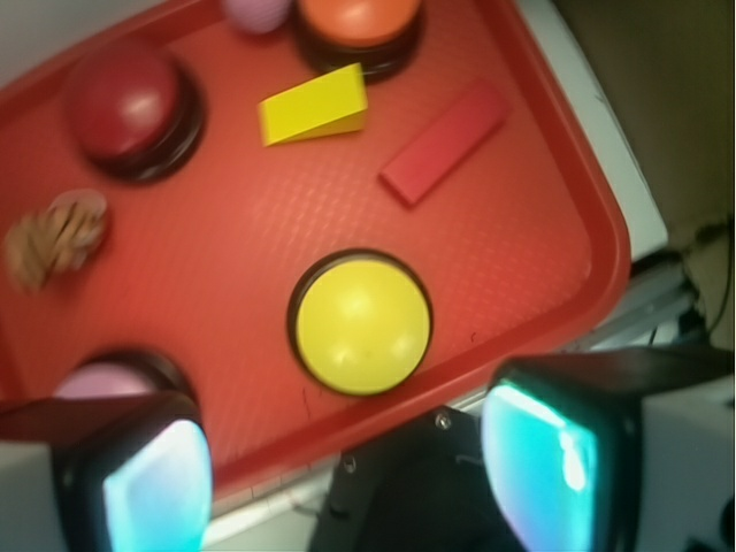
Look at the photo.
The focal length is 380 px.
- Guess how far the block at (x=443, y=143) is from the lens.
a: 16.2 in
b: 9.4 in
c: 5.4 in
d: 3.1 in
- b: 9.4 in
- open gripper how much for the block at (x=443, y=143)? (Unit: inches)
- 1.1 in
